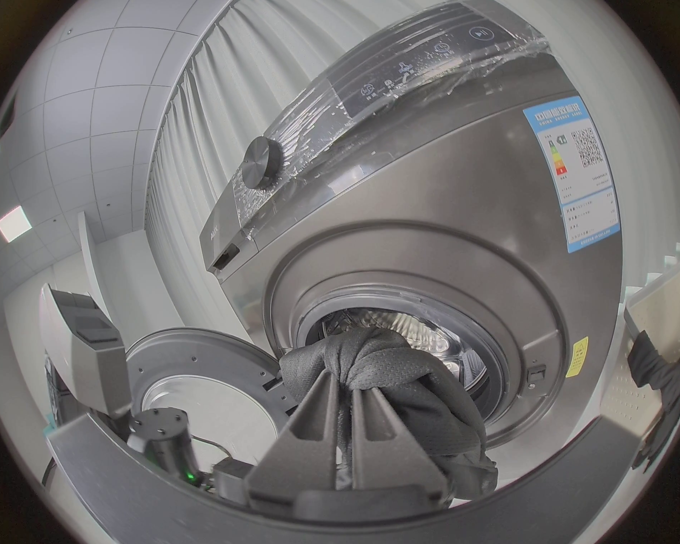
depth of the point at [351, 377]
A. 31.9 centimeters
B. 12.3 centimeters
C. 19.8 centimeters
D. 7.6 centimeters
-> D.
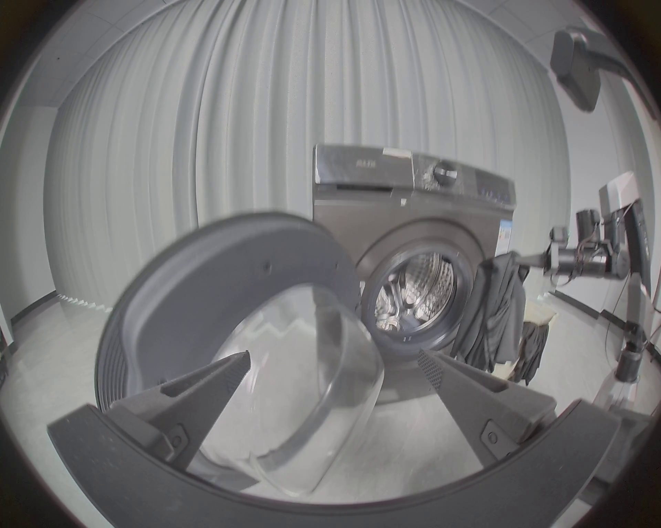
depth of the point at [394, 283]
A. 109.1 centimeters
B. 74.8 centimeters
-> B.
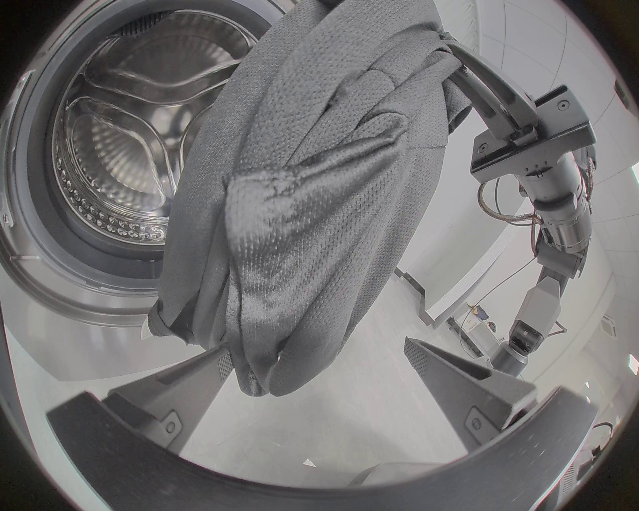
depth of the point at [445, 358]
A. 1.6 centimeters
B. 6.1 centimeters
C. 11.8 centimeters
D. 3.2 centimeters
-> B.
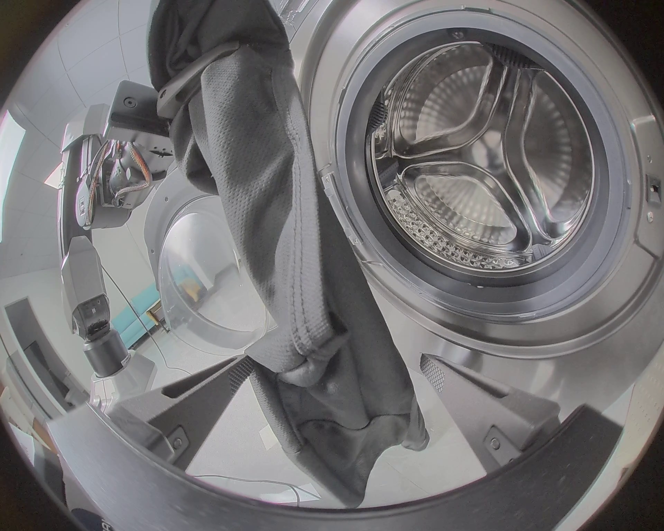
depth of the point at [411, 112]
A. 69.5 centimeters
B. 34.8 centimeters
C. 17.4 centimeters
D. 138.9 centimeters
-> B.
